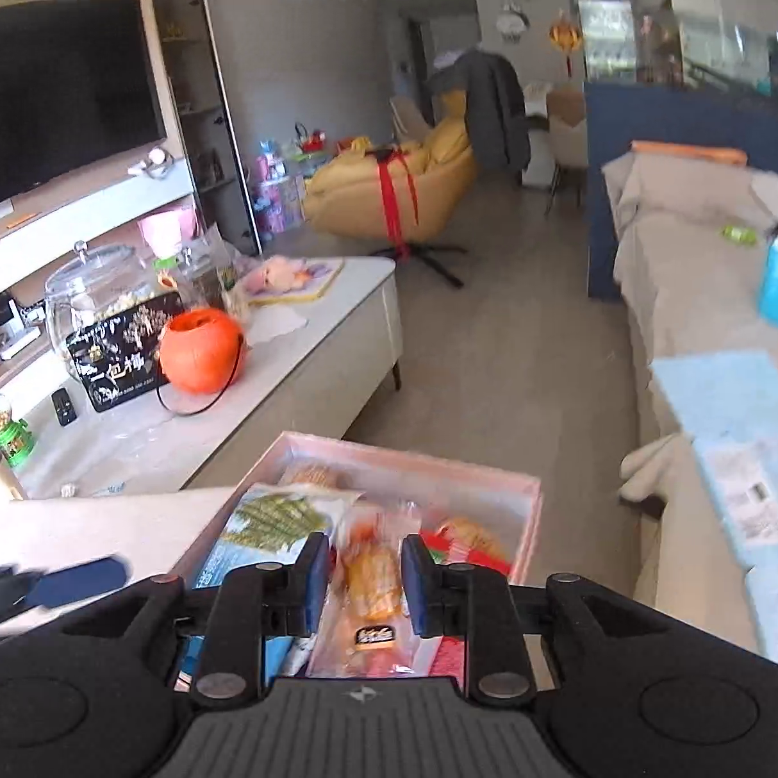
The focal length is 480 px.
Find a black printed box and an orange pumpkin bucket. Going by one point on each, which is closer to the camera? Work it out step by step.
Black printed box: at (120, 365), depth ~ 80.6 cm
Orange pumpkin bucket: at (200, 349), depth ~ 72.1 cm
Comparison: 72.1 < 80.6
Answer: orange pumpkin bucket
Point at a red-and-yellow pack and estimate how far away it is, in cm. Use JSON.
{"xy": [468, 538], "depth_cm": 27.1}
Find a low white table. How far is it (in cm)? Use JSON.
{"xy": [330, 339], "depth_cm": 92.9}
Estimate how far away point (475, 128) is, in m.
1.49
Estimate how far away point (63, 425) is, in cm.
81.3
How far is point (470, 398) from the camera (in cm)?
134.6
